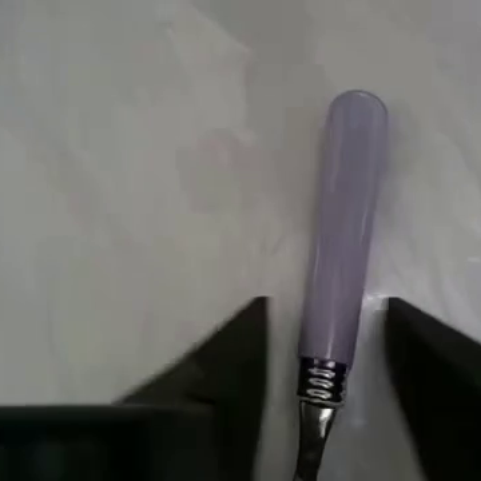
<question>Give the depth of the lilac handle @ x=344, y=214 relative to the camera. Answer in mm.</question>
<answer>around 104 mm</answer>
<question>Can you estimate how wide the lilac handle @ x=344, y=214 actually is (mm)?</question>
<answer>around 12 mm</answer>
